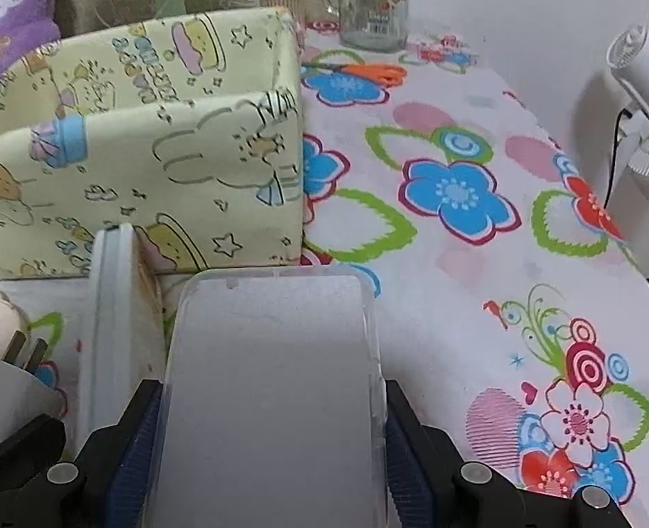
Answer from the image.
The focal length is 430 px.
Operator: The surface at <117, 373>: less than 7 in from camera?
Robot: Yes.
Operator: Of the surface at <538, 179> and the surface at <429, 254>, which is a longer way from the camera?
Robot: The surface at <538, 179>.
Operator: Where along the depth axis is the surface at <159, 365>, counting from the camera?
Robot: About 6.7 in.
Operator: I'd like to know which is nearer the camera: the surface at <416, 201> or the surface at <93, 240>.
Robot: The surface at <93, 240>.
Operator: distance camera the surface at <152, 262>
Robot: About 8.2 in.
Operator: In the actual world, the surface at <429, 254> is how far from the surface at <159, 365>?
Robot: About 5.9 in.
